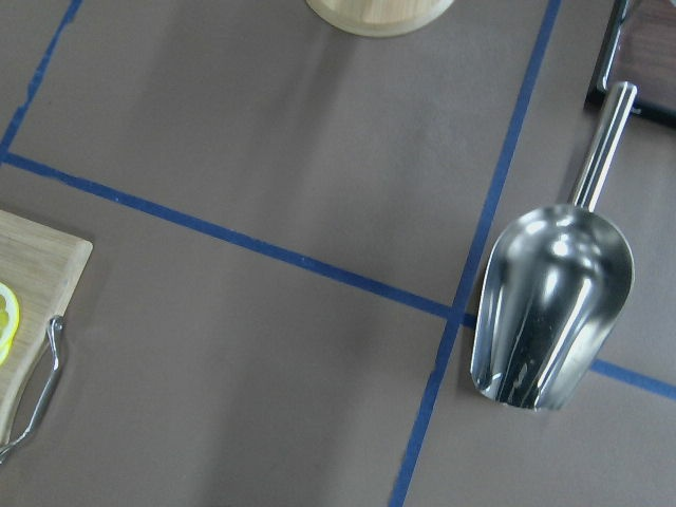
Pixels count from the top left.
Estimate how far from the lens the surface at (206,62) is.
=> Roughly 0.421 meters from the viewpoint.
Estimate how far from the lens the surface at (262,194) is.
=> Roughly 0.397 meters from the viewpoint.
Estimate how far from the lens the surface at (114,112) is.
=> Roughly 0.415 meters from the viewpoint.
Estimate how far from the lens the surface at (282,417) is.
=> Roughly 0.365 meters from the viewpoint.
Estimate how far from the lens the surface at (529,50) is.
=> Roughly 0.413 meters from the viewpoint.
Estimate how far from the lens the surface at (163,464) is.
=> Roughly 0.362 meters from the viewpoint.
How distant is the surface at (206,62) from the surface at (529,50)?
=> approx 0.276 meters
